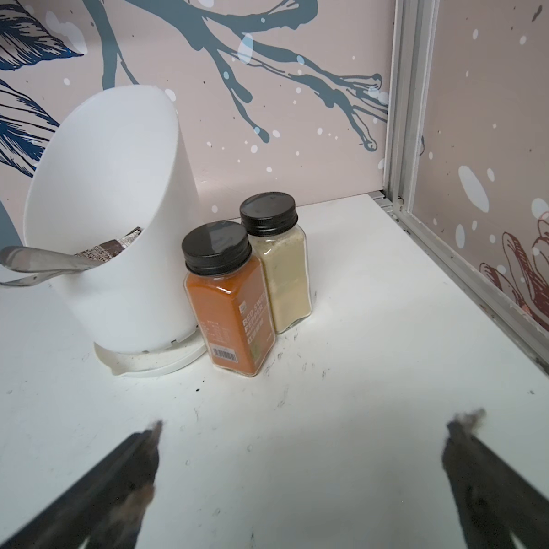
**Question:** Give the along-axis distance from the fingertip plane to the tall white pot at (x=113, y=214).
**Answer:** About 0.196 m

**Question:** Give me the in-plane correction for aiming the gripper at the tall white pot at (x=113, y=214).
**Answer:** Left: 0.161 m / up: 0.011 m

